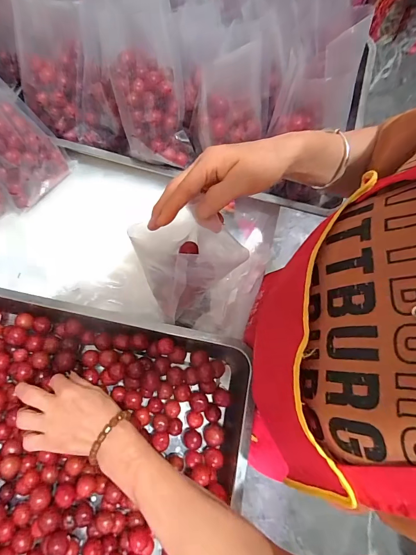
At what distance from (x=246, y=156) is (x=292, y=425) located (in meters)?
0.246

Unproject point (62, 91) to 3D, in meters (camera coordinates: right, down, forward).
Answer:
(-0.223, -0.282, 0.435)

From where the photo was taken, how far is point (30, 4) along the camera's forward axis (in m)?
0.403

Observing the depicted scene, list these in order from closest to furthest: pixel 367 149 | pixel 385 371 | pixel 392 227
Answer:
1. pixel 385 371
2. pixel 392 227
3. pixel 367 149

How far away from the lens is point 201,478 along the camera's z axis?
1.254 ft

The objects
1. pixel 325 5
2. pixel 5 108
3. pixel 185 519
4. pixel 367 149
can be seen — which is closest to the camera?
pixel 185 519

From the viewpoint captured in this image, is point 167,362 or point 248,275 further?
point 248,275

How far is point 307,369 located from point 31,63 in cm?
52.0

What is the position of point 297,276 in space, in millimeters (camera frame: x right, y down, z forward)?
(91, -3, 351)

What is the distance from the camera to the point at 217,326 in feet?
1.525

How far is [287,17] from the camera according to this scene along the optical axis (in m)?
0.443

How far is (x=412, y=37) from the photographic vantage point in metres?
1.564

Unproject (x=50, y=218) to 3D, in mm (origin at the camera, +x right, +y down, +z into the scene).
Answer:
(-274, -103, 495)

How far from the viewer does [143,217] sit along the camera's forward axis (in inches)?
20.72

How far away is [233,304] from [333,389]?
0.878 feet

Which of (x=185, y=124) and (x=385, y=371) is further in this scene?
(x=185, y=124)

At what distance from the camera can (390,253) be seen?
0.695 ft

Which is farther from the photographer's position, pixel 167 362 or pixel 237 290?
pixel 237 290

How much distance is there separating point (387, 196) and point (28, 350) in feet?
1.469

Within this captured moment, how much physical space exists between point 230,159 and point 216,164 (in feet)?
0.040

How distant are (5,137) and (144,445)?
435 mm

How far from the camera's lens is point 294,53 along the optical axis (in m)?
0.393

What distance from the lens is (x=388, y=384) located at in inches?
7.59
